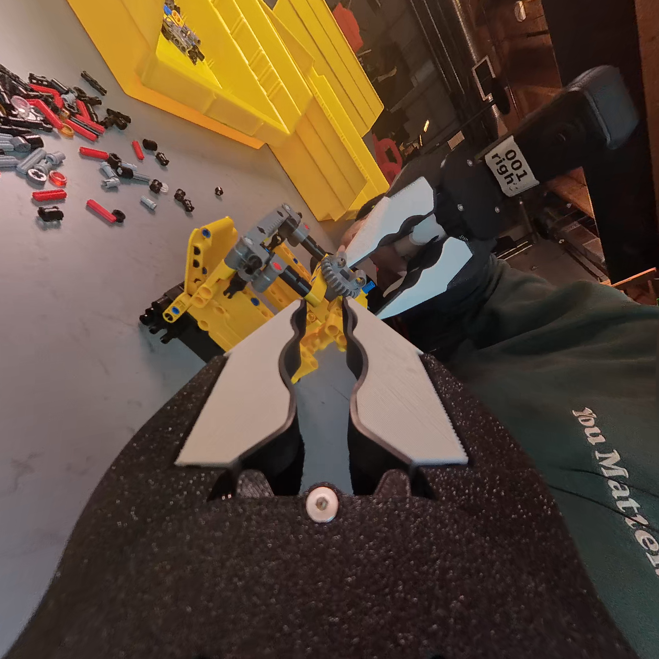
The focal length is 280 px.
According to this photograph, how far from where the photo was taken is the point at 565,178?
15.941 ft

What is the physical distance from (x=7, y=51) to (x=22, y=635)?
311mm

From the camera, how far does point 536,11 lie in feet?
11.931

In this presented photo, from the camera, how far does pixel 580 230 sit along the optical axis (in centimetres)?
483.2

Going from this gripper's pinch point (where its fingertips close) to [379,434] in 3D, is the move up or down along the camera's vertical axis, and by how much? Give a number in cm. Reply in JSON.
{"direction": "down", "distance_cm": 4.1}

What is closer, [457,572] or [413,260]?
[457,572]

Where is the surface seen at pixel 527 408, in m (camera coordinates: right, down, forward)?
(0.198, 0.079, 0.277)

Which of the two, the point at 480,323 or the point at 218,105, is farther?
the point at 480,323

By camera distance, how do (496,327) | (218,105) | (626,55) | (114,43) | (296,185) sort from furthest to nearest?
(626,55)
(296,185)
(496,327)
(218,105)
(114,43)

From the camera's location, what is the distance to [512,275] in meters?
0.409

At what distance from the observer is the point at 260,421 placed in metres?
0.072

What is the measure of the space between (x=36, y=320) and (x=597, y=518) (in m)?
0.363

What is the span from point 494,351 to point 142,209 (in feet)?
1.303

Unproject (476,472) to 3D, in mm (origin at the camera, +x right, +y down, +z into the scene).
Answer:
(33, 32, 62)

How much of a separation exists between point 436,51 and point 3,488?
238.53 inches

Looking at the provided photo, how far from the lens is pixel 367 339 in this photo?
0.104m

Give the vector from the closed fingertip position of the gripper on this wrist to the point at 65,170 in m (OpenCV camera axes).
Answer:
(-0.167, -0.086, 0.022)

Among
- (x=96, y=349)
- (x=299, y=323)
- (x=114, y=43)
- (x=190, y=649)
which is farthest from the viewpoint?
(x=114, y=43)

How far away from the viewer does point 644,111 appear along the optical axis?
9.309ft

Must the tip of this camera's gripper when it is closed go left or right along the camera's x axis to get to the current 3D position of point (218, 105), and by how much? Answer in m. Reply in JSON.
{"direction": "left", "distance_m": 0.112}

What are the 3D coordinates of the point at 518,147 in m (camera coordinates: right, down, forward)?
(0.132, -0.127, 0.193)

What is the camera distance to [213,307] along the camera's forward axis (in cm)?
14.6

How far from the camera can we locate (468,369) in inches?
13.88

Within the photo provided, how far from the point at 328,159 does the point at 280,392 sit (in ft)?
1.396

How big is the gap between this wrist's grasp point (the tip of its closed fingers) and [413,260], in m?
0.123

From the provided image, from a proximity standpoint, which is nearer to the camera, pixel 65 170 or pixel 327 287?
pixel 327 287

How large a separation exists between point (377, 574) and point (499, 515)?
0.092 ft
